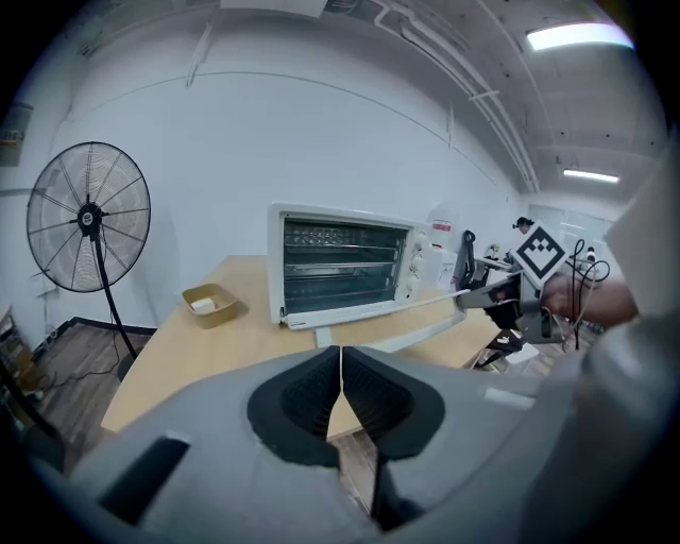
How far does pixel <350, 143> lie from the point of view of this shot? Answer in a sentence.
I'd say 41.8 inches.
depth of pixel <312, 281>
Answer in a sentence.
I'd say 14.3 inches.
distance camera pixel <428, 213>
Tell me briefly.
Close to 61.0 inches.
